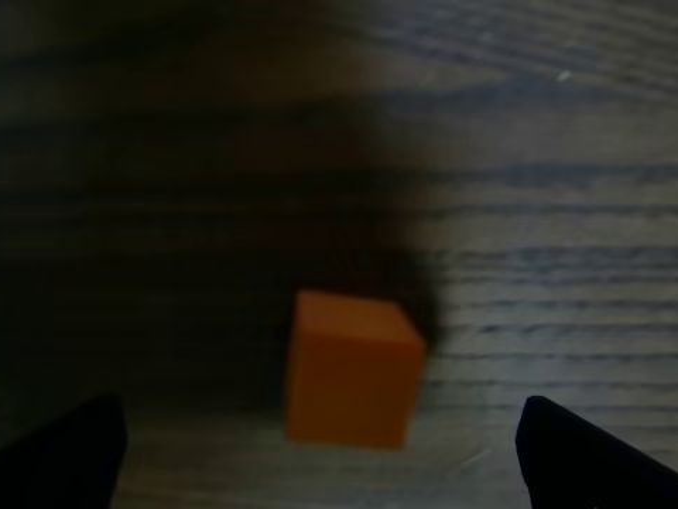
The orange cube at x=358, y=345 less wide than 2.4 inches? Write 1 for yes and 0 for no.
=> 1
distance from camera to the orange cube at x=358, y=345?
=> Around 3.7 inches.
